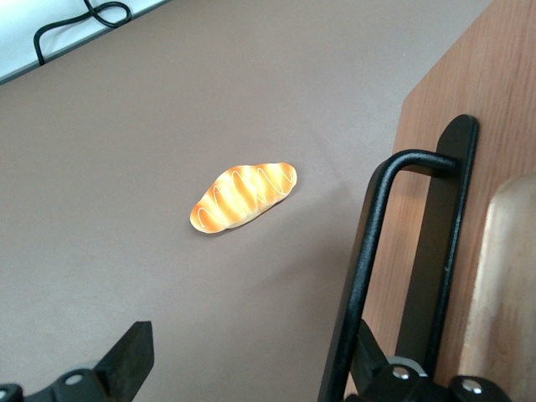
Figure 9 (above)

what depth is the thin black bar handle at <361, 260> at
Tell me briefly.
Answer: Maybe 13.3 centimetres.
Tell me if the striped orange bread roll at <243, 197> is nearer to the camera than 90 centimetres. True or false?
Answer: true
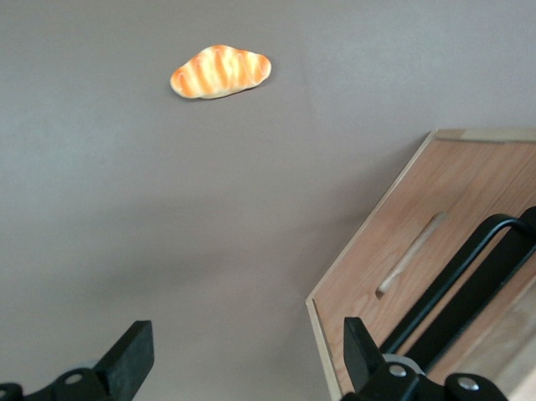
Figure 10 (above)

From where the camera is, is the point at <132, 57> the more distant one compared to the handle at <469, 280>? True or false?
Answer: true
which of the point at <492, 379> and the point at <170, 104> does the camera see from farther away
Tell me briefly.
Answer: Probably the point at <170, 104>.
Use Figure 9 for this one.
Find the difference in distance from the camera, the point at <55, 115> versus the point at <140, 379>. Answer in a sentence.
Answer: I'd say 27.6 centimetres.
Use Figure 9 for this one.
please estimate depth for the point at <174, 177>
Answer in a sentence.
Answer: The depth is 39.7 centimetres.
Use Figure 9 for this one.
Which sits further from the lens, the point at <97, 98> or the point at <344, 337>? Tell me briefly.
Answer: Looks like the point at <97, 98>.
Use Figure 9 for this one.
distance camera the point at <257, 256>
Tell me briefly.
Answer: Close to 38.6 centimetres.
